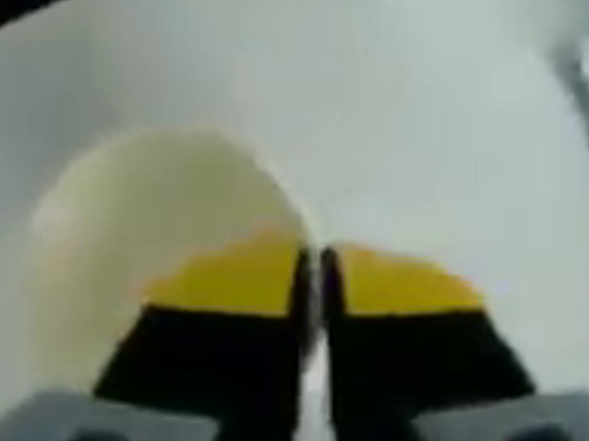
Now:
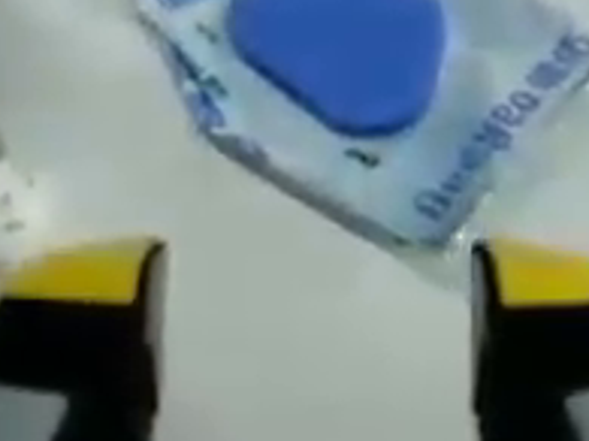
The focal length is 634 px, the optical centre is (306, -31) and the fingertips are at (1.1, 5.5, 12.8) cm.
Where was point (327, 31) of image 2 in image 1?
out of view
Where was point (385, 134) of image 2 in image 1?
out of view
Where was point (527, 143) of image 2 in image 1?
out of view
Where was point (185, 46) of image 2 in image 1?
out of view
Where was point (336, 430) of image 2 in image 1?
out of view
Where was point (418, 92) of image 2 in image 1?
out of view
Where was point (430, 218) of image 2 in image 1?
out of view
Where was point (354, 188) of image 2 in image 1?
out of view
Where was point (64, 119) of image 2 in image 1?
[409, 182]
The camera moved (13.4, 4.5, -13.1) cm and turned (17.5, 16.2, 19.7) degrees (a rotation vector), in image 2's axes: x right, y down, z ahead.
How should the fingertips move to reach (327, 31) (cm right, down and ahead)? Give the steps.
Match in image 1: out of view, so can't triangulate
Depth by eye ≈ 26.7 cm
Right of the camera = (x - centre x) * depth / focal length = (327 - 306) * 26.7 / 634 = 0.9 cm
Down from the camera = (y - centre y) * depth / focal length = (31 - (-31)) * 26.7 / 634 = 2.6 cm
Offset = (right, down, depth) - fingertips = (0.9, 2.6, 26.7) - (1.1, 5.5, 12.8) = (-0.2, -2.9, 13.9) cm
Between the fingers? no
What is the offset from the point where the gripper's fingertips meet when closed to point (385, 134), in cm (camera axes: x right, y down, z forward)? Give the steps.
Match in image 1: out of view, so can't triangulate
Depth by eye ≈ 22.9 cm
Right of the camera ≈ 2.9 cm
Down from the camera ≈ 6.2 cm
Offset = (right, down, depth) - fingertips = (2.9, 6.2, 22.9) - (1.1, 5.5, 12.8) = (1.8, 0.7, 10.1) cm
Between the fingers? no
